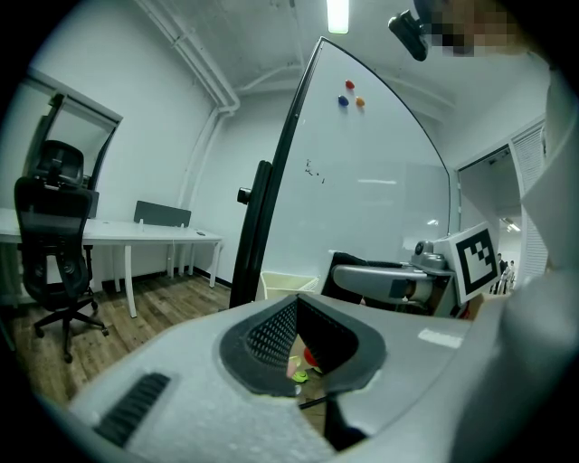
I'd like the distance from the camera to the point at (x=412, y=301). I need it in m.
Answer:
0.10
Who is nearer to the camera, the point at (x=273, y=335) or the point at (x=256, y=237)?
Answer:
point at (x=273, y=335)
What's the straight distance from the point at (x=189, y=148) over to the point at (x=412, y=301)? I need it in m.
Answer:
2.52
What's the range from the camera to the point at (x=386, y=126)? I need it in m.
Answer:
0.31
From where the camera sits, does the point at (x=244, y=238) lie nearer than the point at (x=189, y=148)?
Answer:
Yes
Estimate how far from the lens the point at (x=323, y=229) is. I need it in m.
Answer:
0.25
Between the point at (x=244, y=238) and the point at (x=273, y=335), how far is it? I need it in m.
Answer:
0.14
